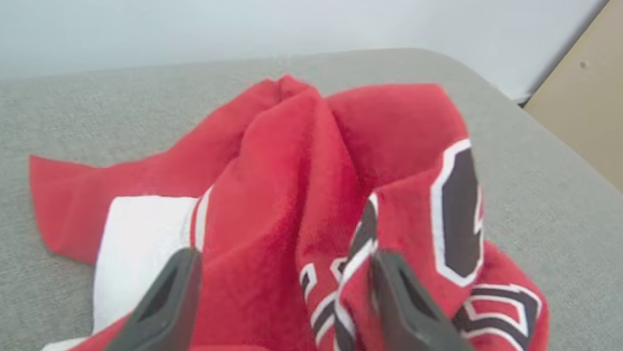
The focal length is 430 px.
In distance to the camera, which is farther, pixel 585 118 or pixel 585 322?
pixel 585 118

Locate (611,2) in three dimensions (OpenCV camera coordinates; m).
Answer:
(0.693, -0.395, 1.108)

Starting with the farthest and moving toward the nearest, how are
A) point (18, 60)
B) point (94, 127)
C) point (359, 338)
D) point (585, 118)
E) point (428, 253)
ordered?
point (585, 118)
point (18, 60)
point (94, 127)
point (428, 253)
point (359, 338)

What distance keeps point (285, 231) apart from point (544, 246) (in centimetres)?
29.1

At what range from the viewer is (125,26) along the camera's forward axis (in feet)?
1.62

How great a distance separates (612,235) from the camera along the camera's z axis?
1.382 feet

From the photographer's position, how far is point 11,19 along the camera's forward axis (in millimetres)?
417

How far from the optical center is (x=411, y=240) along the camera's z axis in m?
0.12

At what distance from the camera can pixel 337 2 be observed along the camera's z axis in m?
0.68

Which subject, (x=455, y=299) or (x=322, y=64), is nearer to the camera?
(x=455, y=299)

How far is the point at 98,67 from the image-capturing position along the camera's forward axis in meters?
0.50

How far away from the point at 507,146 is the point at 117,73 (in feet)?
1.26

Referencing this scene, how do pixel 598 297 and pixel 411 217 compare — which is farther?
pixel 598 297

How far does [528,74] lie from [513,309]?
1.26m

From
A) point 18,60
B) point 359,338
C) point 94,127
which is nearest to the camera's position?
point 359,338

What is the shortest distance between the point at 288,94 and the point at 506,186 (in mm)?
285

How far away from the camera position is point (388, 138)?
0.534ft

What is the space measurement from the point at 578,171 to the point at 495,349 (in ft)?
1.48

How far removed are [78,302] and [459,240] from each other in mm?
161

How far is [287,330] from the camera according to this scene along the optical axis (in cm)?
13.5

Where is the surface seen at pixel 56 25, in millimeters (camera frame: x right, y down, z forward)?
(-262, -156, 448)

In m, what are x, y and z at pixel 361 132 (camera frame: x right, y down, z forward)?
(0.019, -0.016, 0.172)

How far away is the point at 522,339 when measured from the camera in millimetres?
122
